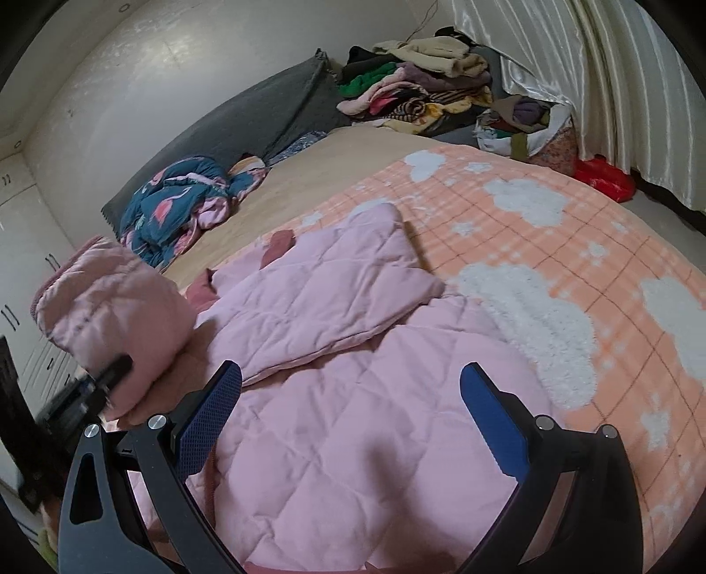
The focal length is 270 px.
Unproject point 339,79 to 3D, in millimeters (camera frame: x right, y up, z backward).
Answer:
(-80, 1424, -1422)

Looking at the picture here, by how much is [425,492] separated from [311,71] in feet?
6.97

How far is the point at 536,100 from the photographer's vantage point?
84.1 centimetres

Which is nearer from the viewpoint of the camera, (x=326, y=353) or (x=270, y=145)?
(x=326, y=353)

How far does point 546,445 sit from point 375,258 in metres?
0.23

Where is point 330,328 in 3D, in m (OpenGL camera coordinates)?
(-0.018, -0.033, -0.233)

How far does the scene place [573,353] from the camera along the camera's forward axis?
155 millimetres

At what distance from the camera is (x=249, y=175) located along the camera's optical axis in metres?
1.24

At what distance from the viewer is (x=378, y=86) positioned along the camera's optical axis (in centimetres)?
117.7

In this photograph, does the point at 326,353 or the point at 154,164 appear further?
the point at 154,164

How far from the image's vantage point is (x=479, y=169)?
1.382 feet

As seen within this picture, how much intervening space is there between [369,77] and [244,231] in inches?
48.73

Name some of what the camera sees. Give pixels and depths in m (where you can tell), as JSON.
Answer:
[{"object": "grey headboard cushion", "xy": [230, 128], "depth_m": 1.526}, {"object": "teal flamingo-print garment", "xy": [177, 208], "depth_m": 0.970}, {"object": "pink quilted jacket", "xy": [336, 433], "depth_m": 0.176}, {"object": "red bag", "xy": [605, 177]}, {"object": "white curtains", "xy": [618, 88]}]

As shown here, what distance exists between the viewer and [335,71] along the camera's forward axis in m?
1.48

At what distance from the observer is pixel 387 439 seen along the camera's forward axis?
6.16 inches

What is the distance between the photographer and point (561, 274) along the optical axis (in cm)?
20.8

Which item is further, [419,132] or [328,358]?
[419,132]

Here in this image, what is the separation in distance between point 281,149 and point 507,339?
1878 millimetres
